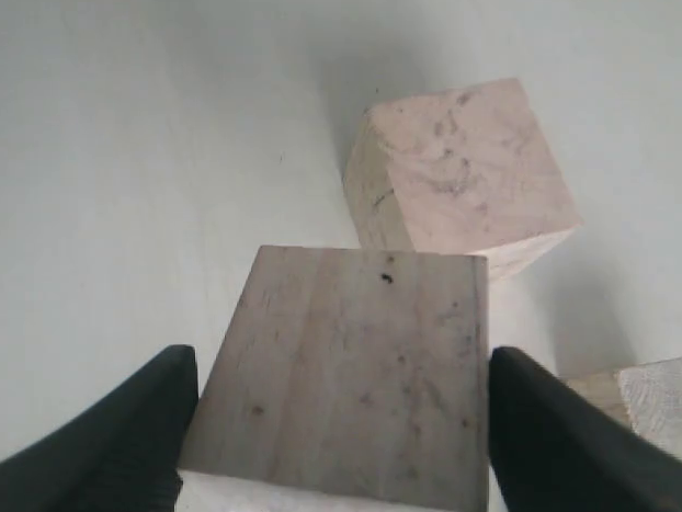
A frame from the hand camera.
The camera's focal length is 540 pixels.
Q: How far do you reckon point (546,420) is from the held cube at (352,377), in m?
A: Around 0.043 m, point to point.
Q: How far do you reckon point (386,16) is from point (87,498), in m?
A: Around 0.356 m, point to point.
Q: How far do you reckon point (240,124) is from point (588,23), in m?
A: Around 0.257 m, point to point.
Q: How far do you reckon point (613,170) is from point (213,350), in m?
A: Around 0.269 m, point to point.
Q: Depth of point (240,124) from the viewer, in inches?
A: About 12.9 in from the camera.
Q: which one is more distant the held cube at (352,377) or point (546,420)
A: Farther: the held cube at (352,377)
